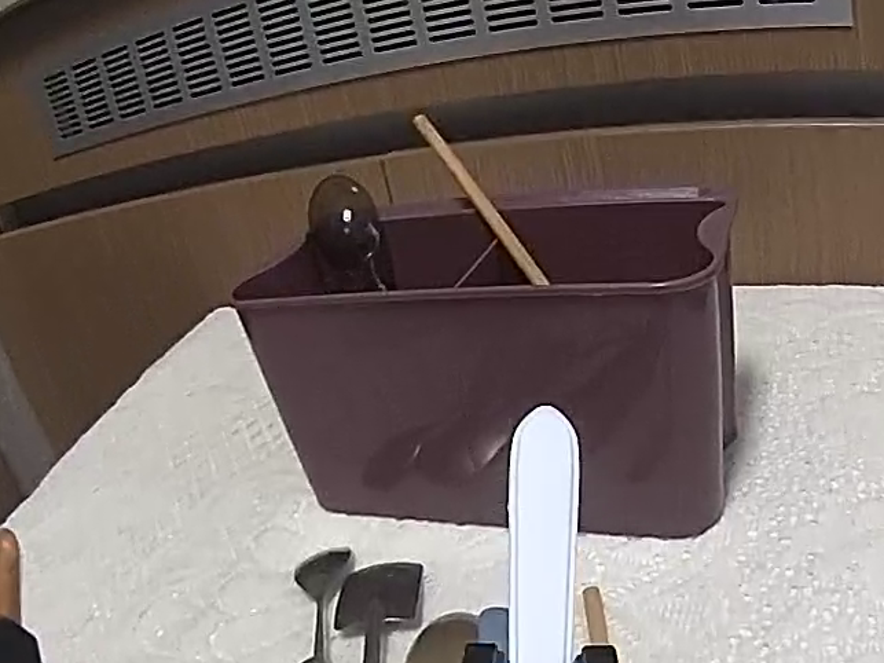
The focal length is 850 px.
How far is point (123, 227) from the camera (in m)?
0.597
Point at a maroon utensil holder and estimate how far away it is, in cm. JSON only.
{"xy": [400, 394], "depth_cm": 30.5}
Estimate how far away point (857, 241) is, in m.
0.440
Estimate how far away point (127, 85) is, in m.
0.516
